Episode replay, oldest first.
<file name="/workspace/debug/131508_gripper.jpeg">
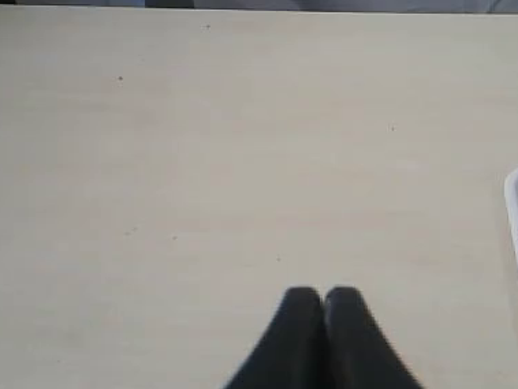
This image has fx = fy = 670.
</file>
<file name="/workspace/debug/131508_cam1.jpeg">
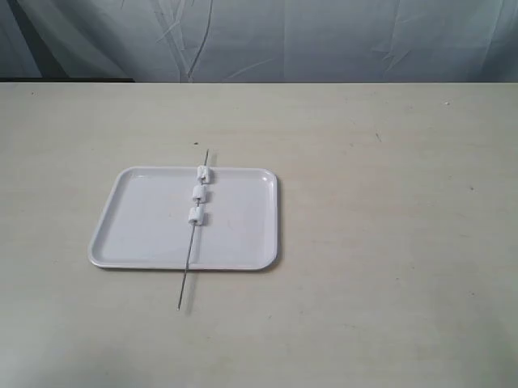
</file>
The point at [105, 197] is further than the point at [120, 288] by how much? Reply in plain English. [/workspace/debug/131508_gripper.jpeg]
Approximately 6.6 cm.

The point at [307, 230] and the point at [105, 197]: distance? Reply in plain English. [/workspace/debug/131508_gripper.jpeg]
I get 13.2 cm.

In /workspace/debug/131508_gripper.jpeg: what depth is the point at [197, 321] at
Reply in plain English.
Estimated at 34.6 cm.

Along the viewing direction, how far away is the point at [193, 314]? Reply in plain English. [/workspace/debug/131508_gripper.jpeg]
Somewhere near 34.9 cm.

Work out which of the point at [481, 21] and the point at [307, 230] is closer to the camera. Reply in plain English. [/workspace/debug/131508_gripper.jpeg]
The point at [307, 230] is the nearer one.

